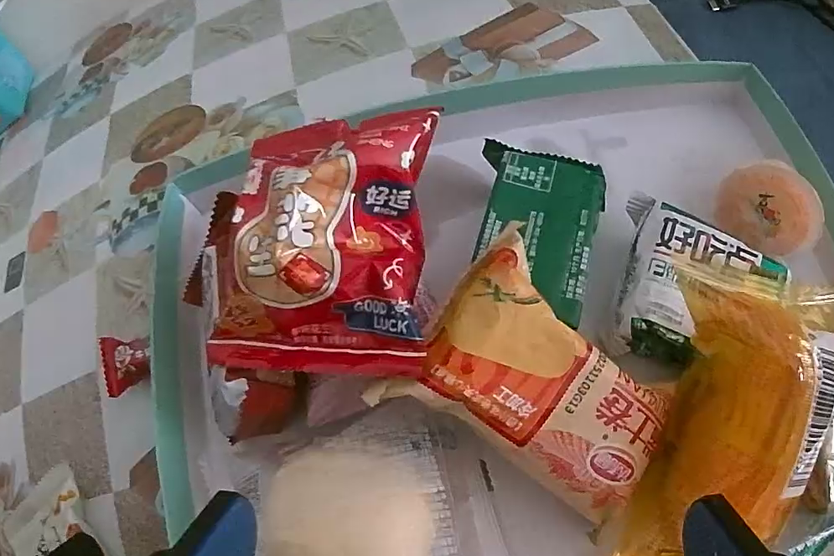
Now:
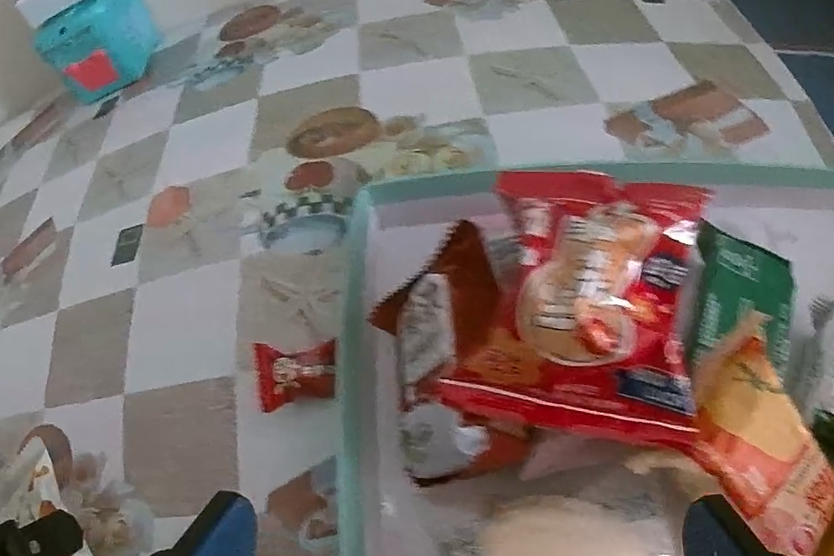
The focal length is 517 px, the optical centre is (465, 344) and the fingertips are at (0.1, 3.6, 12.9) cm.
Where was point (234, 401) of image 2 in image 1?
[99, 393]
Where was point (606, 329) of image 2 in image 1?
[317, 267]
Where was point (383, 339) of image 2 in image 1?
[200, 314]
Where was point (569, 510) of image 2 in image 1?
[331, 448]
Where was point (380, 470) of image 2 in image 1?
[207, 434]
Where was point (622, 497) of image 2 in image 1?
[383, 433]
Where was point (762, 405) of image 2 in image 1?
[504, 318]
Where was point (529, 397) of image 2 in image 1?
[273, 345]
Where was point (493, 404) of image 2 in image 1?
[247, 356]
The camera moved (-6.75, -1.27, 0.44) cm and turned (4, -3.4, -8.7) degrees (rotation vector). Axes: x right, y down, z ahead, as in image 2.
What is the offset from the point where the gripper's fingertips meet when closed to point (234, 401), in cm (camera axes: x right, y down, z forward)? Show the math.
Same point in image 1: (99, 393)
Lens distortion: too large to triangulate
Estimated depth ≈ 20.8 cm
Right of the camera ≈ -10.0 cm
Down from the camera ≈ 2.4 cm
Offset = (right, down, depth) − fingertips = (-10.0, 2.4, 20.8) − (0.1, 3.6, 12.9) = (-10.1, -1.2, 7.9) cm
Between the fingers? no
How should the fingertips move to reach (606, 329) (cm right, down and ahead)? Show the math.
Same point in image 1: (317, 267)
Lens distortion: small
Without the rotation = (317, 267) rotated by (-4, 3.4, 8.7) degrees = (361, 286)
Disparity in x = 361 − 606 = -245 px
Pixels from centre = 361 − 465 = -104 px
Depth = (focal length × move right − pixels from centre × move ahead) ÷ disparity = (517 × (-6.75) − (-104) × 0.44) ÷ (-245) = (-3489.75 − (-45.76)) ÷ (-245) = -3443.99 ÷ (-245) = 14.1 cm
Right of the camera = (x − centre x) × depth ÷ focal length = (606 − 465) × 14.1 ÷ 517 = 3.8 cm
Down from the camera = (y − centre y) × depth ÷ focal length = (329 − 344) × 14.1 ÷ 517 = -0.4 cm
Offset = (right, down, depth) − fingertips = (3.8, -0.4, 14.1) − (0.1, 3.6, 12.9) = (3.7, -4.0, 1.2) cm
Between the fingers? no
